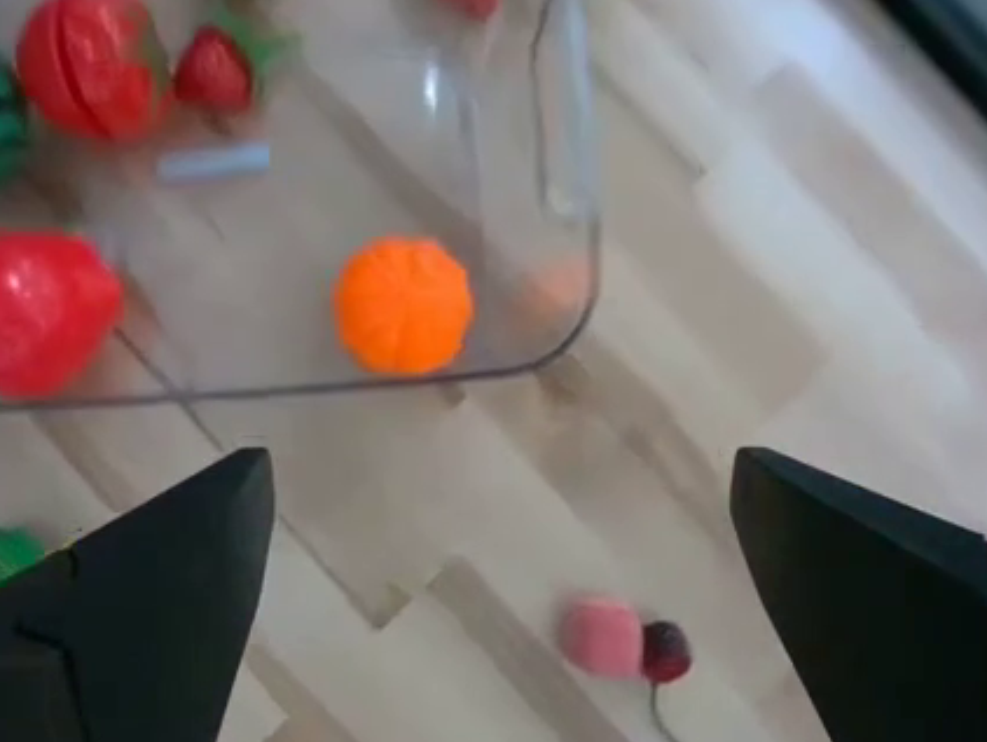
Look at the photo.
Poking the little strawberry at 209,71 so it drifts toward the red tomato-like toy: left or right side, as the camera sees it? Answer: Right.
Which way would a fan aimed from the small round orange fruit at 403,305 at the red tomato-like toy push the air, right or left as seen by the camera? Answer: Left.
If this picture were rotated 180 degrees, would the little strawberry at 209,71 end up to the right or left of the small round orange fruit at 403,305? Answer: Right.
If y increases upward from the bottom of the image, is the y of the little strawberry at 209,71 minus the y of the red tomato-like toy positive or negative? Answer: Positive.
